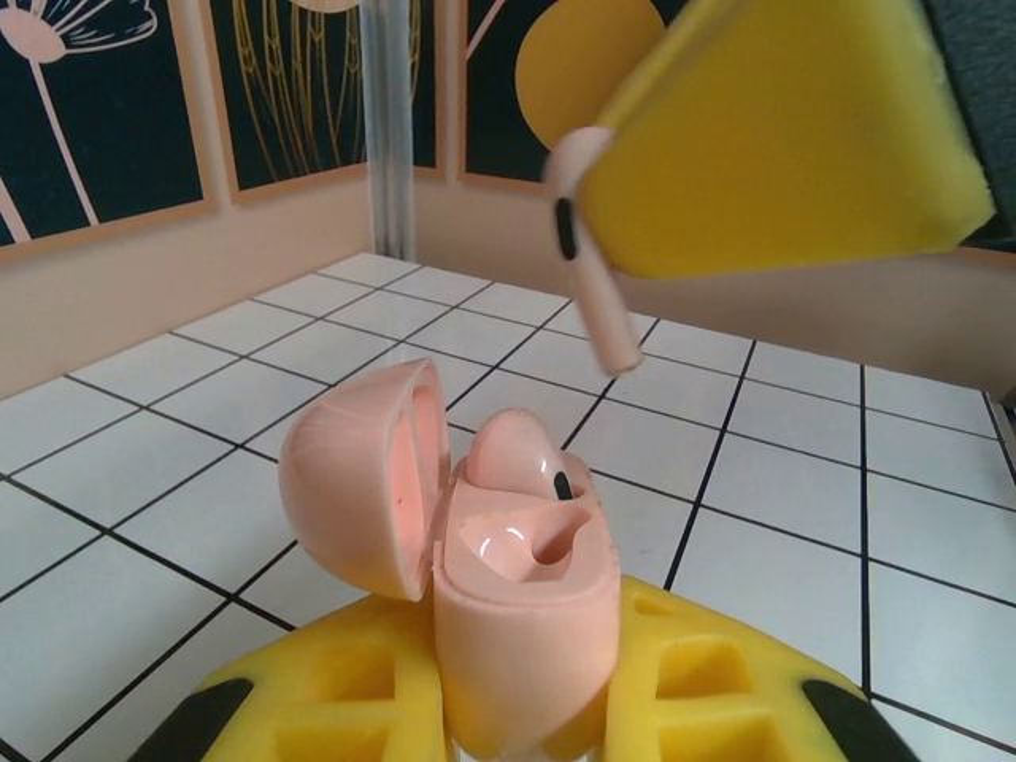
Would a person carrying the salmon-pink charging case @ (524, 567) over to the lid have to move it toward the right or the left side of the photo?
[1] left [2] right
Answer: 1
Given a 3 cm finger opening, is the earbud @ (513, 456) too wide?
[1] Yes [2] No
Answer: 2
